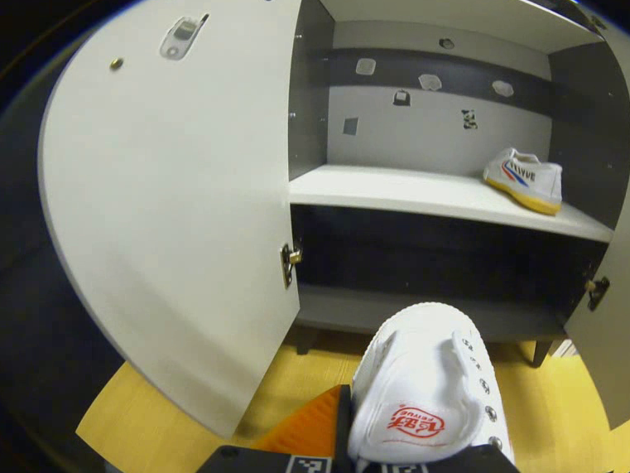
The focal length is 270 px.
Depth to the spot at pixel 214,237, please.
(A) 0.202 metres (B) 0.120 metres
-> (A) 0.202 metres
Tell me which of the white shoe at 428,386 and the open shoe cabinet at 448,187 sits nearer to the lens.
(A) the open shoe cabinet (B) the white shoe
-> (B) the white shoe
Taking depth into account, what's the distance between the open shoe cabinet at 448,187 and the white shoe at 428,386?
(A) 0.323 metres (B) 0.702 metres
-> (A) 0.323 metres
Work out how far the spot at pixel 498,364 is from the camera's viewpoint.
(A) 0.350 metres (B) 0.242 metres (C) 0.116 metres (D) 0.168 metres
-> (A) 0.350 metres
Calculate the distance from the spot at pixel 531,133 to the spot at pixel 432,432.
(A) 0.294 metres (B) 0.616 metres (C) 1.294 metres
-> (B) 0.616 metres
